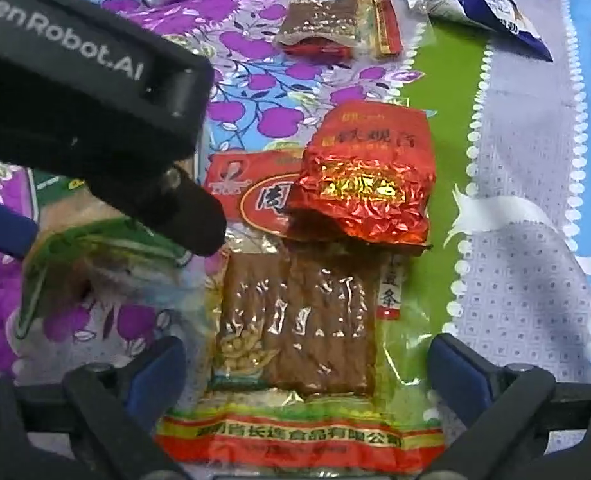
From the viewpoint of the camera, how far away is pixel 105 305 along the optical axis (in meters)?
0.170

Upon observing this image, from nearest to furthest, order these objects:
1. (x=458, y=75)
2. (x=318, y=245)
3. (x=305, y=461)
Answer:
(x=305, y=461) → (x=318, y=245) → (x=458, y=75)

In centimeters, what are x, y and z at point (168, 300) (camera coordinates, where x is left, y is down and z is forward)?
(4.6, 2.2, 16.7)

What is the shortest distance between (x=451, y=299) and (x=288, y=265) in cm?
6.1

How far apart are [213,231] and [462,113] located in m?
0.158

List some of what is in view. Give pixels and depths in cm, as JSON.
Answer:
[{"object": "crinkled red foil pouch", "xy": [365, 183], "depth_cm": 17.4}]

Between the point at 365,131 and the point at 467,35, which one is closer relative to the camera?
the point at 365,131

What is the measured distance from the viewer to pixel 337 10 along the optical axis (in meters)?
0.317

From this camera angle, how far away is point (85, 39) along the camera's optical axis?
6.1cm

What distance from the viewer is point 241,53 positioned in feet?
0.968

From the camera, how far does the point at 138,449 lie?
6.4 cm

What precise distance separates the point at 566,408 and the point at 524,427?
0.018 m

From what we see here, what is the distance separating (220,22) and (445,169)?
0.209 metres

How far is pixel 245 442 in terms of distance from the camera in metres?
0.136

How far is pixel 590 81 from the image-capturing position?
0.244 metres

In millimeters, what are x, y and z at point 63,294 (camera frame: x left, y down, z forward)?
(93, 22, 174)

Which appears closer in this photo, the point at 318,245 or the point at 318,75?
the point at 318,245

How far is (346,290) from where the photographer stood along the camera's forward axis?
0.549 ft
